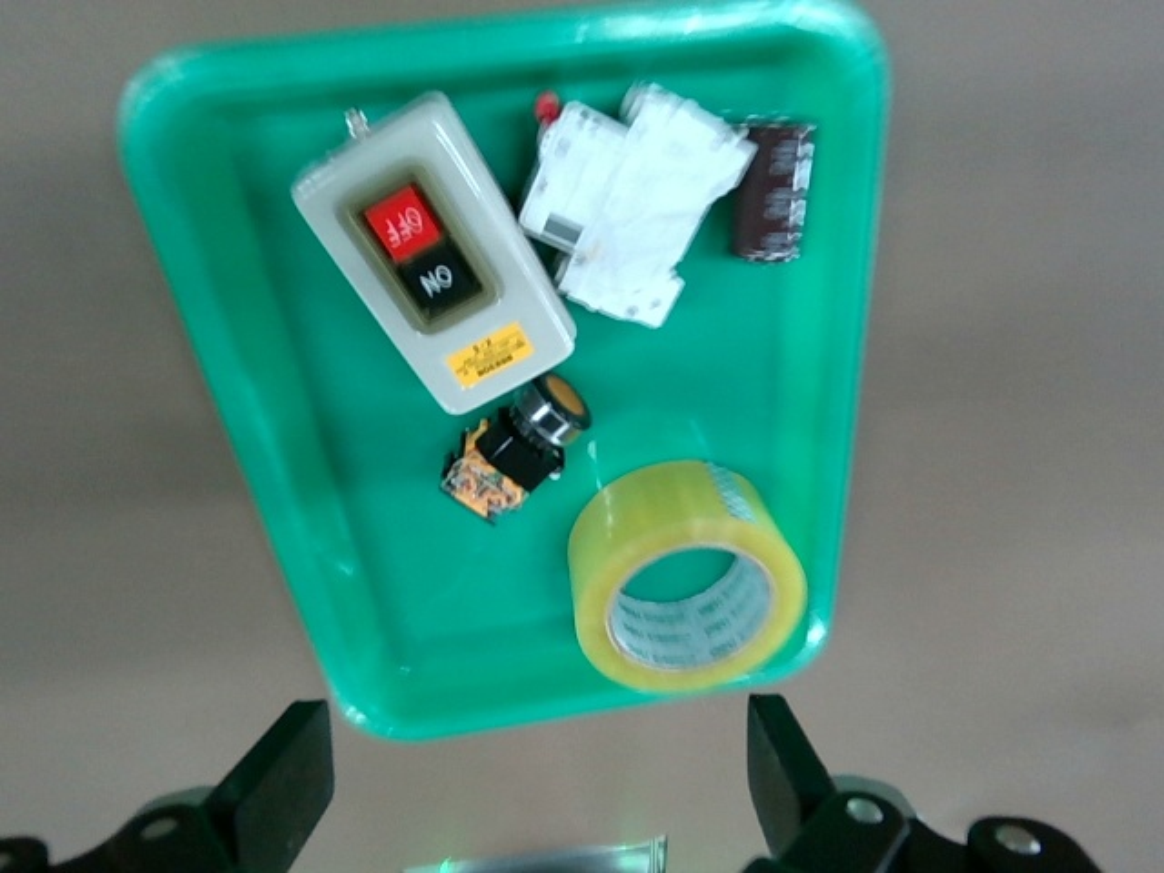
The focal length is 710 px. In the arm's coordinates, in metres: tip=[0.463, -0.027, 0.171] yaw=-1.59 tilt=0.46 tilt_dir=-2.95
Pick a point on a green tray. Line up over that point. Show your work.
Green tray: at (433, 610)
Where the gripper would land: (522, 403)
Offset right in the image: about -0.056 m
Offset up in the image: about -0.129 m
Image right, in the arm's axes = (cos(yaw), sin(yaw)) = (cos(-1.59), sin(-1.59)) = (-0.019, -1.000)
Image up, in the arm's axes = (-sin(yaw), cos(yaw)) = (1.000, -0.019)
Move = offset right * image right + offset up * image up = -0.056 * (-0.019, -1.000) + (-0.129) * (1.000, -0.019) = (-0.128, 0.058) m
New position = tip + move = (0.463, -0.027) + (-0.128, 0.058) = (0.335, 0.031) m
Distance to move = sqrt((-0.128)^2 + 0.058^2) = 0.141 m
Already lined up (within 0.02 m)? 0.141 >= 0.02, so no
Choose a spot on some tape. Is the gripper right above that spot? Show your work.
Tape: at (688, 644)
Where the gripper would land: (522, 403)
Offset right in the image: about 0.077 m
Offset up in the image: about -0.143 m
Image right, in the arm's axes = (cos(yaw), sin(yaw)) = (cos(-1.59), sin(-1.59)) = (-0.019, -1.000)
Image up, in the arm's axes = (-sin(yaw), cos(yaw)) = (1.000, -0.019)
Move = offset right * image right + offset up * image up = 0.077 * (-0.019, -1.000) + (-0.143) * (1.000, -0.019) = (-0.144, -0.074) m
New position = tip + move = (0.463, -0.027) + (-0.144, -0.074) = (0.319, -0.101) m
Distance to move = sqrt((-0.144)^2 + (-0.074)^2) = 0.162 m
Lined up (within 0.02 m)? 0.162 >= 0.02, so no
